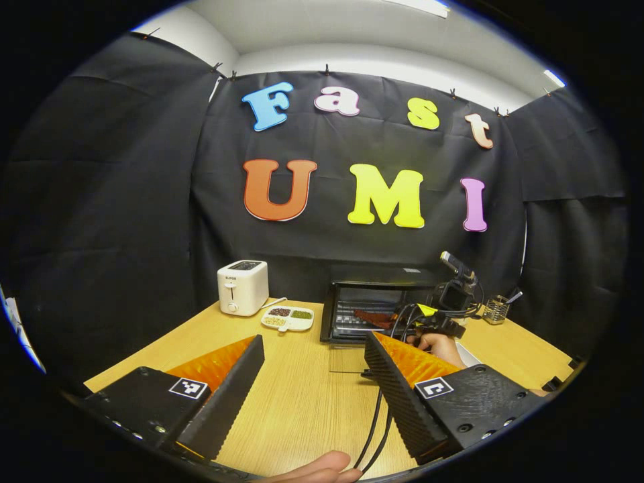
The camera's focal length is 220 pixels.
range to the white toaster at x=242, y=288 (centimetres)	55
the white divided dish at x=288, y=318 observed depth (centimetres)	58
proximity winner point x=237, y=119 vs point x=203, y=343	point x=203, y=343
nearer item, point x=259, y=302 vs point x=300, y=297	point x=259, y=302
